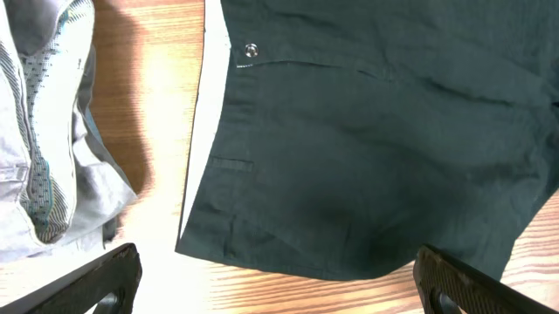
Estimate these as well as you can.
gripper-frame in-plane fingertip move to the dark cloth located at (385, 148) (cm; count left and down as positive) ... -13.5, 7.6
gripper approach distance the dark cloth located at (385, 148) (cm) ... 25.9
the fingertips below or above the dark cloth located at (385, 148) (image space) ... below
